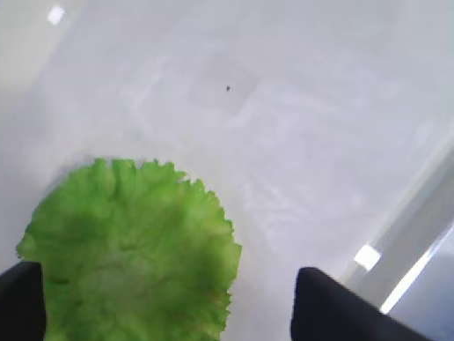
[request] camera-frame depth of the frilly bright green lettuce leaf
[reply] 22.0 centimeters
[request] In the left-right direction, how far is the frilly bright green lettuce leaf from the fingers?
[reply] 1.9 centimeters to the left
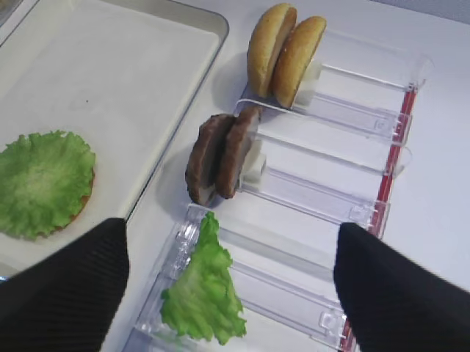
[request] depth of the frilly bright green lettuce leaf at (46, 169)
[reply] 37.0 centimeters
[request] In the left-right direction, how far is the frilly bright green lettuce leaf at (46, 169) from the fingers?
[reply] 19.3 centimeters to the left
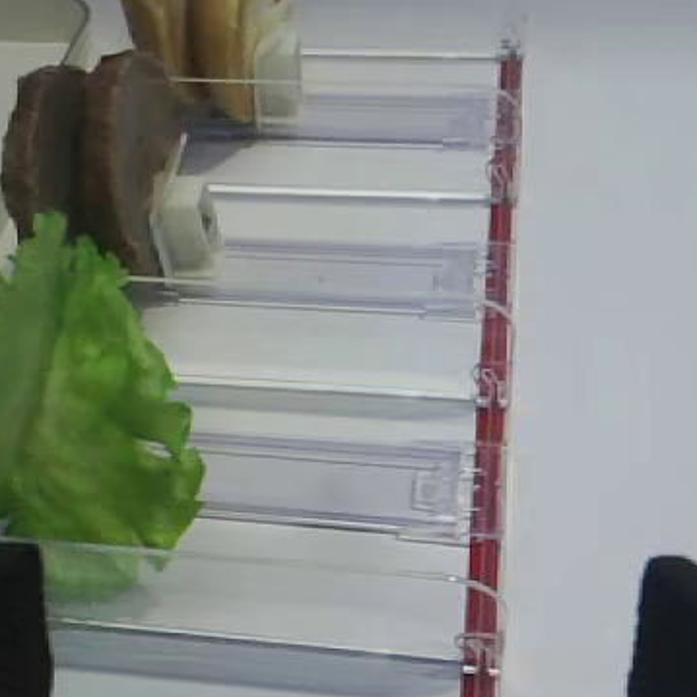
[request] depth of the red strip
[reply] 29.5 centimeters
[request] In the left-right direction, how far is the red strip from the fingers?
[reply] 4.0 centimeters to the right
